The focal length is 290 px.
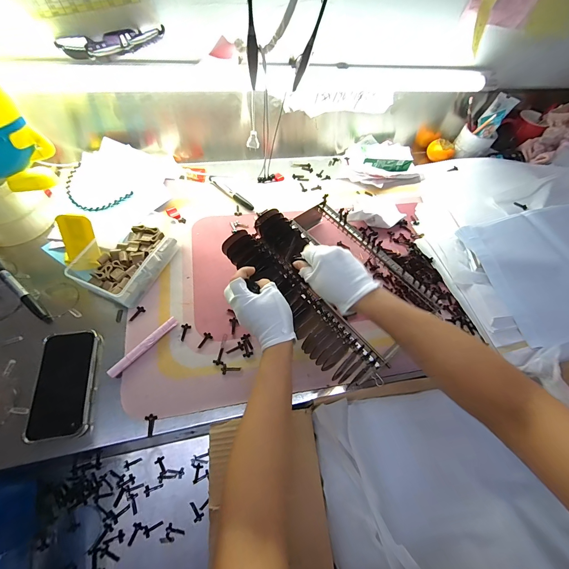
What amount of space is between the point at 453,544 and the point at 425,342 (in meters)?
0.302

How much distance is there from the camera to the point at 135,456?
52.0cm

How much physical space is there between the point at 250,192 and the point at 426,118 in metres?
0.594

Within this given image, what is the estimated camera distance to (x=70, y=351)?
47.5 centimetres

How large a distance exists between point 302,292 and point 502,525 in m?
0.446

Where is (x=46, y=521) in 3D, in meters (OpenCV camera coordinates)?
(-0.378, 0.376, 0.462)

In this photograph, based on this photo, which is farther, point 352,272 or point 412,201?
point 412,201

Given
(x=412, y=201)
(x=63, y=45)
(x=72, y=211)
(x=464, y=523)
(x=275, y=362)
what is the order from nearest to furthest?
(x=275, y=362)
(x=464, y=523)
(x=63, y=45)
(x=72, y=211)
(x=412, y=201)

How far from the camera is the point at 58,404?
0.443m

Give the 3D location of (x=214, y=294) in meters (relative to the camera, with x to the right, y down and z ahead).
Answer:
(-0.128, 0.018, 0.534)

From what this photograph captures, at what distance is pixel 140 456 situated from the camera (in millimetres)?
522

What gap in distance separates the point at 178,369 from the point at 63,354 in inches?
7.36

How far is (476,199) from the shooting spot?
2.334 ft

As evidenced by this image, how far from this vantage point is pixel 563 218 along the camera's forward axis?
67.7 cm

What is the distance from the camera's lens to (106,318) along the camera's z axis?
0.498 metres

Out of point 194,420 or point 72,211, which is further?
point 72,211

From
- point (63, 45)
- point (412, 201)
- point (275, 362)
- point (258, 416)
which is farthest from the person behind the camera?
point (412, 201)

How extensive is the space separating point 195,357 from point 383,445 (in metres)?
0.333

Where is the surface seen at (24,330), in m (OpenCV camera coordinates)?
(-0.429, 0.075, 0.480)

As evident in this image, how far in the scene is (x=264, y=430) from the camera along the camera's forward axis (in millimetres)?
329

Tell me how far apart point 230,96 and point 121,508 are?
2.634ft

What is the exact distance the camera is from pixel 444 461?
47.2cm

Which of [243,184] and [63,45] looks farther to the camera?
[243,184]
